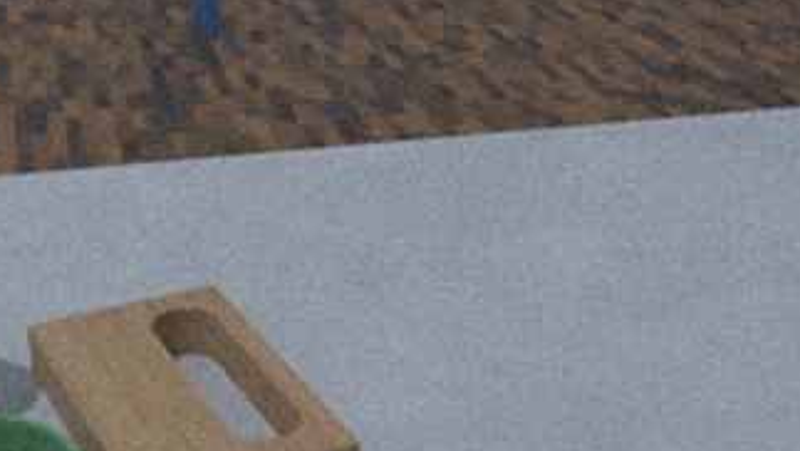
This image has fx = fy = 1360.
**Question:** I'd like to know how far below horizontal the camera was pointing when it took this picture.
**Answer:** About 25°.

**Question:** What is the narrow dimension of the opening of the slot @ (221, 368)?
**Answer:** About 22 millimeters.

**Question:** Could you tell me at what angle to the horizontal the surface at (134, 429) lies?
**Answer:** About 0°.

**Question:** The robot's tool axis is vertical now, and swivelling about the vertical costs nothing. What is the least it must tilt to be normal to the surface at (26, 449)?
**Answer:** About 89°.

